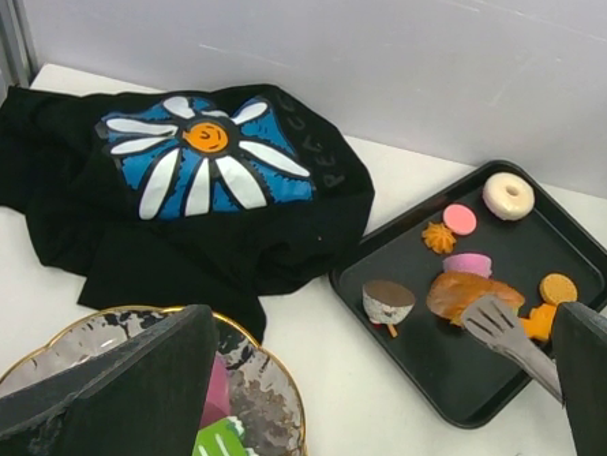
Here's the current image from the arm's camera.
**Question:** Is the donut wider than 200 mm across? Answer yes or no.
**Answer:** no

**Question:** Looking at the frame, which way is the brown bread pastry from the donut, up or down?
**Answer:** down

**Question:** Does the donut have to move left or right to be centred horizontally in the picture?
**Answer:** left

